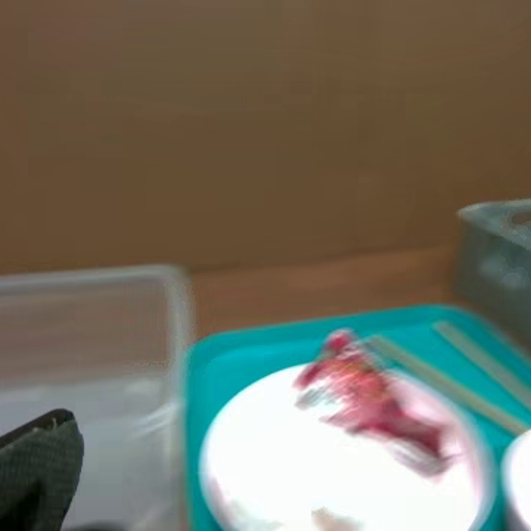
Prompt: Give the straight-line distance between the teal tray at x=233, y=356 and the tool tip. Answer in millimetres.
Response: My estimate: 364 millimetres.

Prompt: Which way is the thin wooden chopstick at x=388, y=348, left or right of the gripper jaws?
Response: Should be right.

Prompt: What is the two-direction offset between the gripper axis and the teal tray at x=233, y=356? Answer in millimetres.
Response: The sideways and vertical offset from the gripper's axis to the teal tray at x=233, y=356 is 74 millimetres to the left and 200 millimetres down.

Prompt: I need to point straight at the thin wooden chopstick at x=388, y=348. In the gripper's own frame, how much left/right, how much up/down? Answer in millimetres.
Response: It's 73 millimetres to the right and 202 millimetres down.

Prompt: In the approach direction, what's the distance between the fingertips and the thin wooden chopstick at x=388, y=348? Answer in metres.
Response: About 0.309 metres.

